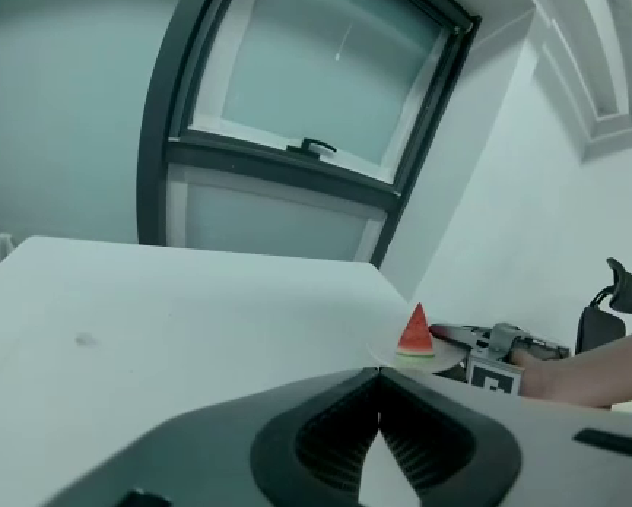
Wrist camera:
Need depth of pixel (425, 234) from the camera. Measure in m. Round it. 0.71 meters
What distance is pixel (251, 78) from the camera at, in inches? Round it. 24 inches
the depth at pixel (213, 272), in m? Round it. 0.39 meters
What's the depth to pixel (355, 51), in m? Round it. 0.60 meters
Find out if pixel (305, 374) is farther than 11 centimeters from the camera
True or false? true
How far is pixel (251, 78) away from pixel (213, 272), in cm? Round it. 62 centimeters
